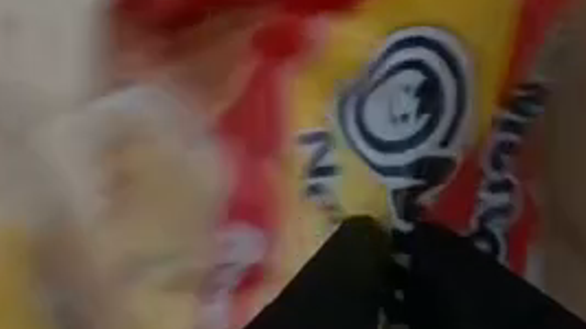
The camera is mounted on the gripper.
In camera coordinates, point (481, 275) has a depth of 8.2 cm.
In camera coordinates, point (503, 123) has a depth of 11.1 cm.
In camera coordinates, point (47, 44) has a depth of 21.9 cm.
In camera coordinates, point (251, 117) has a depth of 13.2 cm.
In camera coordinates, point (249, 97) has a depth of 13.2 cm.
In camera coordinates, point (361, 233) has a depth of 9.6 cm.
